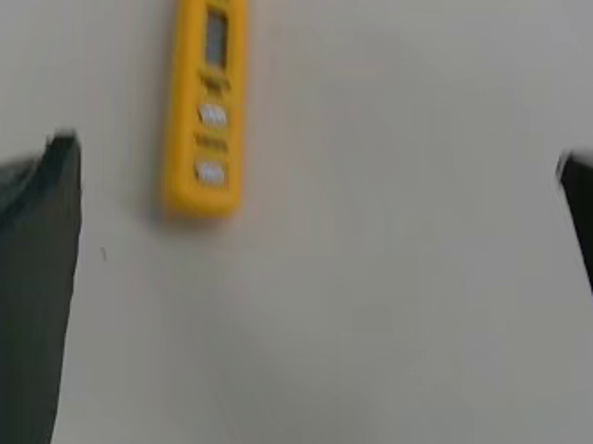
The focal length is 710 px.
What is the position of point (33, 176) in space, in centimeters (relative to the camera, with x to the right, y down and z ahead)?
(-3.0, -0.5, 7.9)

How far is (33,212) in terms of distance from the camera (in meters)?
0.075

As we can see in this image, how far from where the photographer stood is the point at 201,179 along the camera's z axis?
164 millimetres

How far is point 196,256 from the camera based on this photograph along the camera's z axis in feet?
0.527

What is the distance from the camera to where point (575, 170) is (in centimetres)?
9.8

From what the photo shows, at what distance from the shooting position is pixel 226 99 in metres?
0.173

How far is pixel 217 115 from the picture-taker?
0.559 ft

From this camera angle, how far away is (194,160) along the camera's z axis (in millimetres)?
165

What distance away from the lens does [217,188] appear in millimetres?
164

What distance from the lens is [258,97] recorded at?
0.179m
